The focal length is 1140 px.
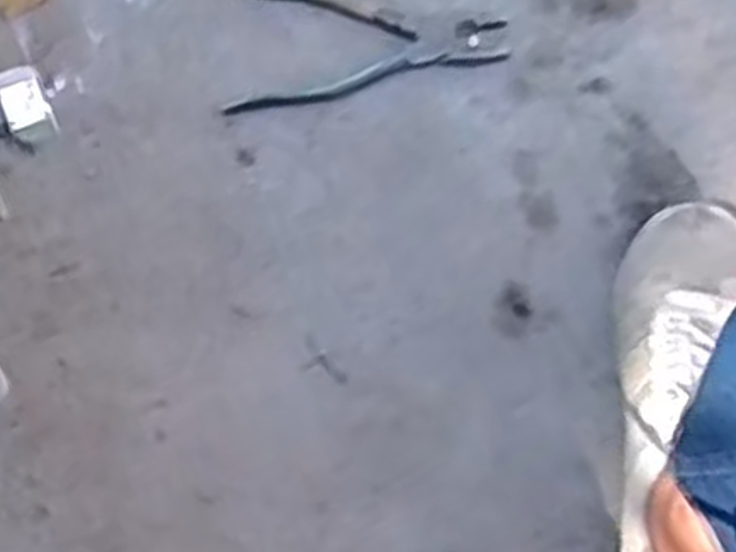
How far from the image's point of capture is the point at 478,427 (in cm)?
70.1

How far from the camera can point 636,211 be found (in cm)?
73.9

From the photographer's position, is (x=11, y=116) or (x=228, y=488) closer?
(x=11, y=116)

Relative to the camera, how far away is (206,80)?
748 millimetres

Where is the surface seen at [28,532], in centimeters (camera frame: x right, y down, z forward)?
(-21.1, 15.9, 68.7)

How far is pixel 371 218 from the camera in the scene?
729 mm

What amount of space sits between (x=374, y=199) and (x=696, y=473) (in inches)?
10.65

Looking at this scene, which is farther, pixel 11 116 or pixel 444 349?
pixel 444 349

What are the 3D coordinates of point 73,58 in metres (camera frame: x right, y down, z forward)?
(-0.200, -0.148, 0.767)

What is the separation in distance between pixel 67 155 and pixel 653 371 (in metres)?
0.396

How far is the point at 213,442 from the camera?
707 mm

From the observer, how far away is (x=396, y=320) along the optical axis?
2.310 ft

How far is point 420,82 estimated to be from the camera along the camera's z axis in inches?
29.86

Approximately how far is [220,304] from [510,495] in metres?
0.217

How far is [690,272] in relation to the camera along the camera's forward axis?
68.8cm

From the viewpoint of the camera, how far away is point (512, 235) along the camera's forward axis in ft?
2.416

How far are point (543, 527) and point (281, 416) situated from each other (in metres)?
0.174

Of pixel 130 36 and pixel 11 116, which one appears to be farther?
pixel 130 36

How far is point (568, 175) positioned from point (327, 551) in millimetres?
284

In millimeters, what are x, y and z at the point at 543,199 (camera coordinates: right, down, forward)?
(112, -49, 741)

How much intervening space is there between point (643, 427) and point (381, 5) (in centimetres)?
32.8
